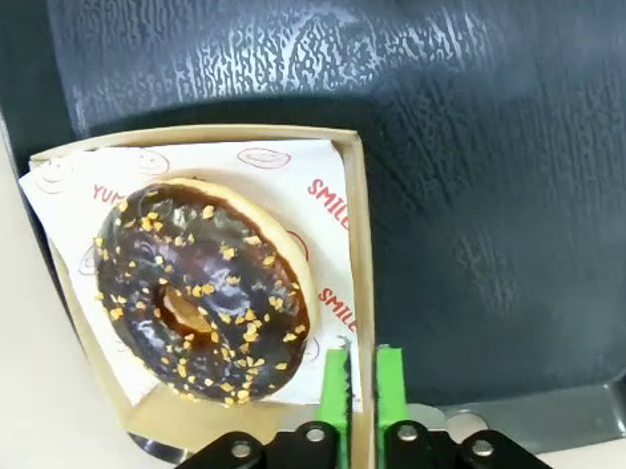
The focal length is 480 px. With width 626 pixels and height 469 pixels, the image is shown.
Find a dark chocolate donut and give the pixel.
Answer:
(201, 291)

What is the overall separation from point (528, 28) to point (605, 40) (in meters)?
0.032

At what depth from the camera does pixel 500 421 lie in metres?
0.217

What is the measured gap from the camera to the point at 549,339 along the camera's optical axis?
0.664 ft

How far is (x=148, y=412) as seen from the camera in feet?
0.677

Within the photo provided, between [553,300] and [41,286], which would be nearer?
[553,300]

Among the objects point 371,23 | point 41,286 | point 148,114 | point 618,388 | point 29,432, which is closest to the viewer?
point 371,23

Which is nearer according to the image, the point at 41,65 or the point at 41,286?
the point at 41,65

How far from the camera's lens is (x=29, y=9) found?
0.529 ft

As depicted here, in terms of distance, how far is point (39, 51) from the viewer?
169 millimetres

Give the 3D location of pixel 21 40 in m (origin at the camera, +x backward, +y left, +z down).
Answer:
(-0.162, 0.121, -0.080)

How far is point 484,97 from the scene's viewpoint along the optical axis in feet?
0.534

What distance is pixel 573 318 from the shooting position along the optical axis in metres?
0.196

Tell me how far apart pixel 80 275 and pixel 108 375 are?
53mm

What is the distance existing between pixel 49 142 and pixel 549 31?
20.3 cm

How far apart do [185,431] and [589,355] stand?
7.67 inches

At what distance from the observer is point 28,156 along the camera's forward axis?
17.4 centimetres

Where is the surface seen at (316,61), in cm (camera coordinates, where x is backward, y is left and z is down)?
(-16.5, -0.1, -6.2)
